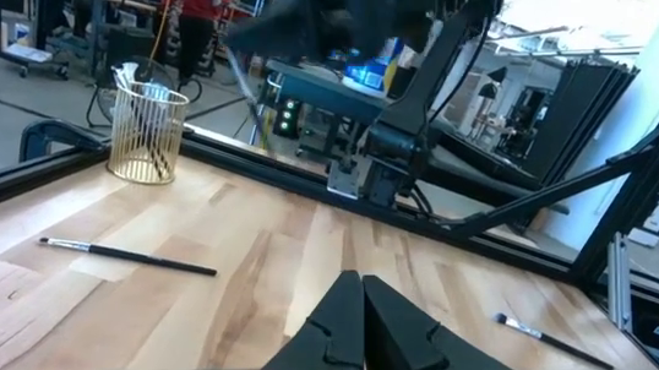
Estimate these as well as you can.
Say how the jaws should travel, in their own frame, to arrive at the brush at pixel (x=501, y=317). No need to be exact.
19 centimeters to the right, 20 centimeters down and 30 centimeters forward

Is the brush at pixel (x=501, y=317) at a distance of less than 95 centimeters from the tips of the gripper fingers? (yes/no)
yes

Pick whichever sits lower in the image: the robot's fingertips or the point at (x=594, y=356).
the point at (x=594, y=356)

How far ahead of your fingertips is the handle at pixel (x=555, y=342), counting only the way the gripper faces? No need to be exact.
28 centimeters

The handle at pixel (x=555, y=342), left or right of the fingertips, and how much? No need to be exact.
24 centimeters to the right

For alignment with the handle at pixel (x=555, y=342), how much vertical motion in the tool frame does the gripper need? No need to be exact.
22 centimeters down

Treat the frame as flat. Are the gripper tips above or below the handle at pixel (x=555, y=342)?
above

